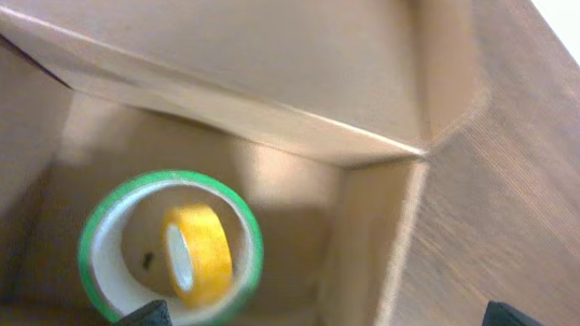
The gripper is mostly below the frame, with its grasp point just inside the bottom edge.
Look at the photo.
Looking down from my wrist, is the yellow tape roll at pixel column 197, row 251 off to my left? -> Yes.
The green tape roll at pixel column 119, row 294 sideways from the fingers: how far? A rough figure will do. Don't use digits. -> Left: twelve centimetres.
